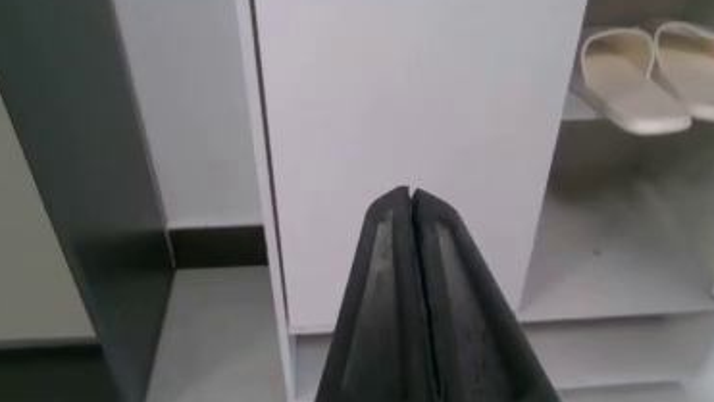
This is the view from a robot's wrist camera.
Depth of the surface at x=645, y=77 from the viewer in centimetres? Number only. -> 57.2
need distance the surface at x=278, y=306 to the surface at x=181, y=108
Report lengths in centimetres. Number only. -> 27.9
Taking the surface at x=276, y=281 as the reference, how far behind it is the surface at x=135, y=251 in depth in centimetres? Number only. -> 12.4
Distance of the surface at x=181, y=108 from the lens in centimetres? Number only. -> 71.8
Estimate the camera's range to the surface at x=326, y=110. Report lengths in centimetres. Number only. -> 46.4
